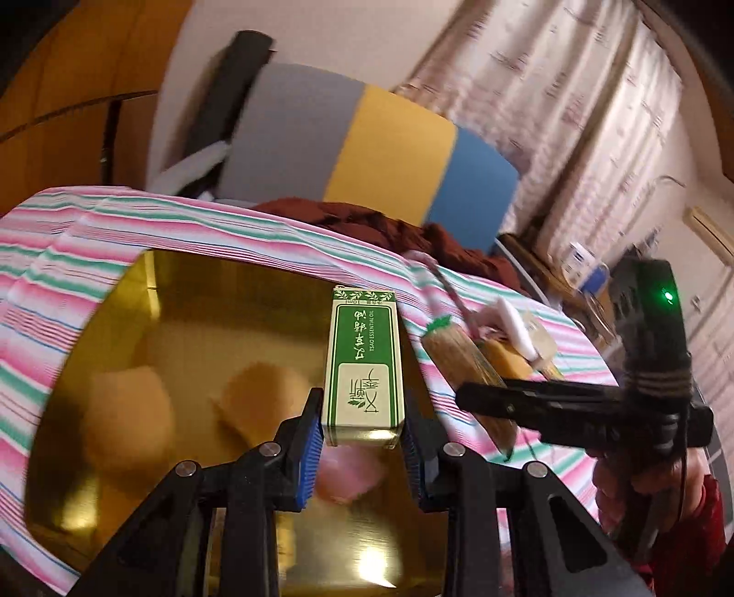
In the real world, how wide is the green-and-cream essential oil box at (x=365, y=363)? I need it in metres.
About 0.030 metres
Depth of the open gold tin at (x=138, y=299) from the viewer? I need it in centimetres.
About 21.5 centimetres
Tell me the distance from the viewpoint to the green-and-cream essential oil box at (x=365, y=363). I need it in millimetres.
About 114 millimetres
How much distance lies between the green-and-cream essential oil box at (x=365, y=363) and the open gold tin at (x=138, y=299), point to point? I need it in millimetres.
About 246 millimetres
